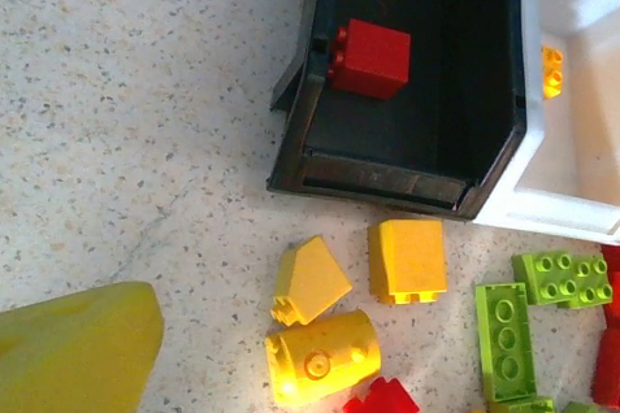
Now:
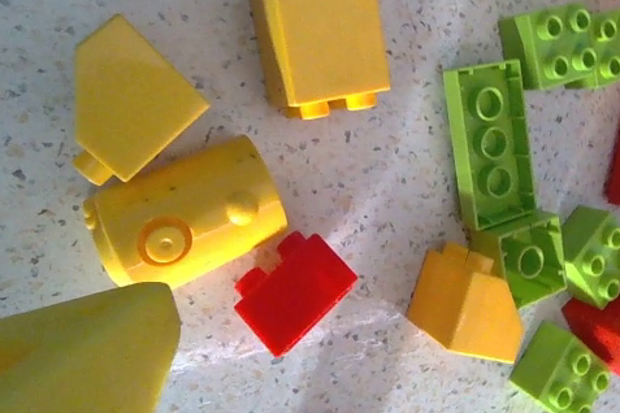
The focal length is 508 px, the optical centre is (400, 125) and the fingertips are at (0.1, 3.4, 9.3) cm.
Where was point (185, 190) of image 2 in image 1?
[330, 335]
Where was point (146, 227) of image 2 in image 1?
[309, 354]
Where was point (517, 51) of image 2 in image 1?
[524, 277]
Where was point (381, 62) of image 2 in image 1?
[442, 275]
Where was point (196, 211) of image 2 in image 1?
[336, 348]
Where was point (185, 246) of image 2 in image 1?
[327, 369]
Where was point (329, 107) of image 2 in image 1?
[410, 297]
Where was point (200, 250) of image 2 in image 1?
[333, 375]
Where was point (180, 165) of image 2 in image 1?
[327, 321]
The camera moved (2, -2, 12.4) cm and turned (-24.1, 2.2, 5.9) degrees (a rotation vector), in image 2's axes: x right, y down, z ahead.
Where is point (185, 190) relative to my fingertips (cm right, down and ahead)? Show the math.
In image 1: (330, 335)
Lens distortion: small
With the camera's turn undone = (330, 335) rotated by (24.1, -2.2, -5.9) degrees = (326, 118)
Parallax in x = 326 - 185 = 141 px
Pixels from centre = 326 - 400 = -74 px
Depth = (focal length × move right - pixels from centre × move ahead) / parallax = (508 × 2 - (-74) × 12.4) / 141 = (1016 - (-917.6)) / 141 = 1933.6 / 141 = 13.7 cm
Right of the camera = (x - centre x) × depth / focal length = (185 - 400) × 13.7 / 508 = -5.8 cm
Down from the camera = (y - centre y) × depth / focal length = (190 - 125) × 13.7 / 508 = 1.8 cm
From the fingertips = (right, down, depth) - fingertips = (-5.8, 1.8, 13.7) - (0.1, 3.4, 9.3) = (-5.9, -1.6, 4.4) cm
Between the fingers? no
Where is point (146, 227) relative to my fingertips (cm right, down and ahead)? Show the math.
In image 1: (309, 354)
Lens distortion: small
With the camera's turn undone = (309, 354) rotated by (24.1, -2.2, -5.9) degrees = (309, 136)
Parallax in x = 309 - 146 = 163 px
Pixels from centre = 309 - 400 = -91 px
Depth = (focal length × move right - pixels from centre × move ahead) / parallax = (508 × 2 - (-91) × 12.4) / 163 = (1016 - (-1128.4)) / 163 = 2144.4 / 163 = 13.2 cm
Right of the camera = (x - centre x) × depth / focal length = (146 - 400) × 13.2 / 508 = -6.6 cm
Down from the camera = (y - centre y) × depth / focal length = (227 - 125) × 13.2 / 508 = 2.7 cm
From the fingertips = (right, down, depth) - fingertips = (-6.6, 2.7, 13.2) - (0.1, 3.4, 9.3) = (-6.7, -0.7, 3.9) cm
Between the fingers? no
